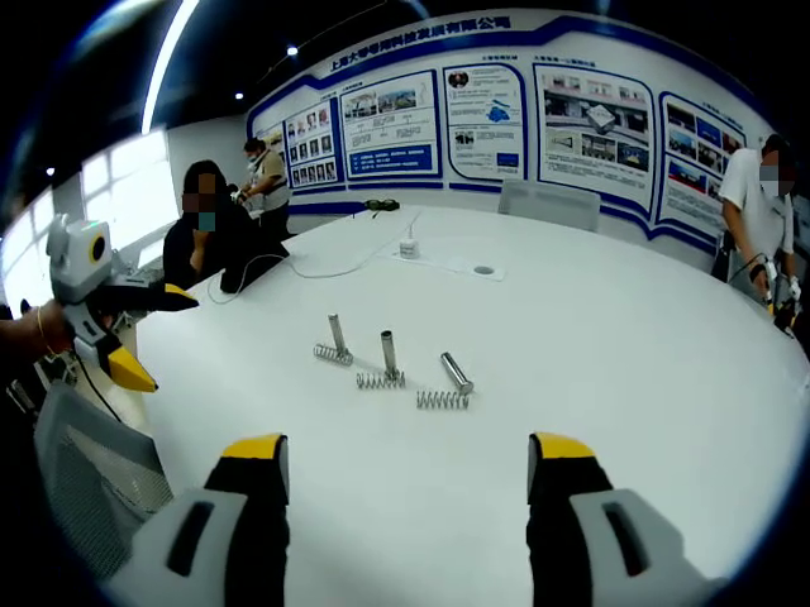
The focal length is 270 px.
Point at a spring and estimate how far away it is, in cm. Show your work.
Position in the image: (425, 398)
Edge pixels: (416, 399), (467, 401)
Size in pixels = √((467 − 416)² + (401 − 399)²) = 51 px
Real size ≈ 5.1 cm
Distance from the camera = focal length × real size / size in pixels = 270 × 5.1 / 51 = 27.0 cm
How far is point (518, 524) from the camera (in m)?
0.141
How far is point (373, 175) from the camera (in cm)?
253.7
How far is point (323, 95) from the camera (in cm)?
222.9
